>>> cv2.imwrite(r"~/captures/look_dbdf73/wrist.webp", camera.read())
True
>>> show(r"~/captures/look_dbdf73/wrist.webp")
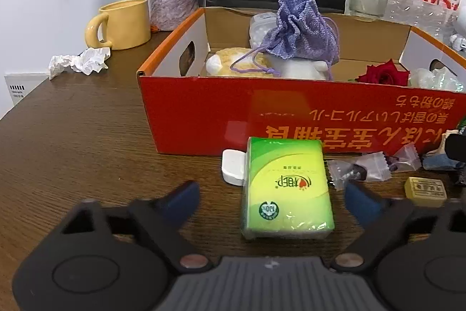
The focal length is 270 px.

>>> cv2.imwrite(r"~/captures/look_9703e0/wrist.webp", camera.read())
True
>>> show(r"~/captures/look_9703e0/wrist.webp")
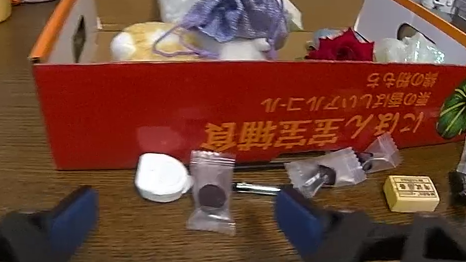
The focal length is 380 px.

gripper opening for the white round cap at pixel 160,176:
3 cm
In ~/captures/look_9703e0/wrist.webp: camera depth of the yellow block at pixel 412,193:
18 cm
